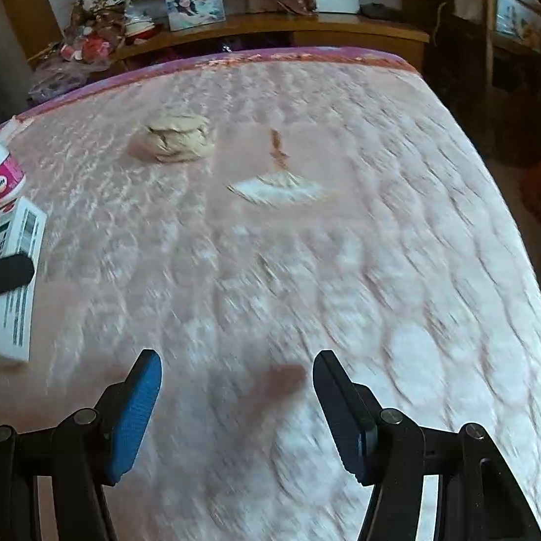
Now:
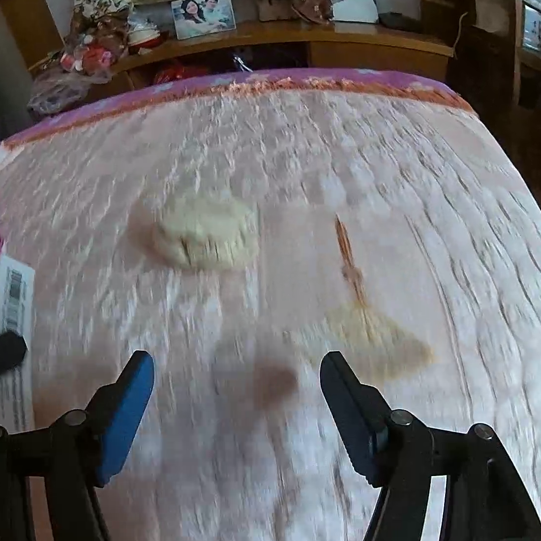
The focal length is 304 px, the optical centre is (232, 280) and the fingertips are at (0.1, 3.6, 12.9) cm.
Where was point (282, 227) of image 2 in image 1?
[234, 137]
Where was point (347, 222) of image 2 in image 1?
[280, 131]
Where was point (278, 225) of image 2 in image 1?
[232, 136]
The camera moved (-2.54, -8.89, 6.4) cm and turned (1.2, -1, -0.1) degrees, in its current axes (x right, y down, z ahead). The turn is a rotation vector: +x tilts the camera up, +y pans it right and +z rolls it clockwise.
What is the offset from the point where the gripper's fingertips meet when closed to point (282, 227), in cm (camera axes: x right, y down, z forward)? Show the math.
Same point in image 1: (234, 137)
Lens distortion: too large to triangulate
Estimated depth ~ 18.7 cm
Right of the camera = (x - centre x) * depth / focal length = (282 - 232) * 18.7 / 304 = 3.1 cm
Down from the camera = (y - centre y) * depth / focal length = (227 - 280) * 18.7 / 304 = -3.3 cm
From the fingertips = (right, down, depth) - fingertips = (3.1, -3.3, 18.7) - (0.1, 3.6, 12.9) = (3.0, -6.9, 5.8) cm
If I closed now, would that point be between the fingertips? no
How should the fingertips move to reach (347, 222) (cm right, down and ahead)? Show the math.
Same point in image 1: (280, 131)
Lens distortion: too large to triangulate
Estimated depth ~ 17.9 cm
Right of the camera ~ 7.3 cm
Down from the camera ~ -3.6 cm
From the fingertips = (right, down, depth) - fingertips = (7.3, -3.6, 17.9) - (0.1, 3.6, 12.9) = (7.2, -7.2, 5.0) cm
If I closed now, would that point be between the fingertips? no
